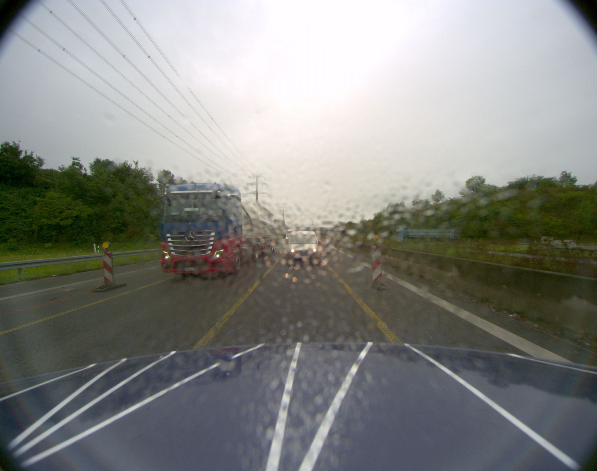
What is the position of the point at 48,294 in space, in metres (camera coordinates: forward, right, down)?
(6.70, -8.03, 1.80)

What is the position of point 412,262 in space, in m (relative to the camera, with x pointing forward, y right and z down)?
(7.97, 4.28, 0.92)

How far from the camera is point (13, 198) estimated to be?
27.3 metres

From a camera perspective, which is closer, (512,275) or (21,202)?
(512,275)

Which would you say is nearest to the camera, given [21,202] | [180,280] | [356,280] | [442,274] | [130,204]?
[442,274]

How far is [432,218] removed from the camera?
61.4m

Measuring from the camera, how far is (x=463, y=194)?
66.1m

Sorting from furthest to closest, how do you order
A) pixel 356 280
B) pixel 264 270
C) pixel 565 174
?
1. pixel 565 174
2. pixel 264 270
3. pixel 356 280

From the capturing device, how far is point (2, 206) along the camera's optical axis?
26.0 m

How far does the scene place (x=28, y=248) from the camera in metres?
24.1

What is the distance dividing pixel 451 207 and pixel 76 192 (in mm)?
75442

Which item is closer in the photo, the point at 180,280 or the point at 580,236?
the point at 180,280

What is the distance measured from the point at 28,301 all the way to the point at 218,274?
5.12 metres

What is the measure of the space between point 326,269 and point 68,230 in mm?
35604

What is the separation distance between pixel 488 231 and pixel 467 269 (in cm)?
5809

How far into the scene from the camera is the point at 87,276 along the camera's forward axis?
9822 millimetres

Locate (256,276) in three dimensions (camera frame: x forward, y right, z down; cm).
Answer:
(860, -178, 160)

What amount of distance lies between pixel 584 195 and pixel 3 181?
10504 cm

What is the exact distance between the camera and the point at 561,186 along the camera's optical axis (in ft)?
181

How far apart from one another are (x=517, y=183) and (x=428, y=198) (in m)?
24.2

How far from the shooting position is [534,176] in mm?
65815

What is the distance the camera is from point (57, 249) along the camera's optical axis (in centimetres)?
2547

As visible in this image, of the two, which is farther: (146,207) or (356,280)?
(146,207)
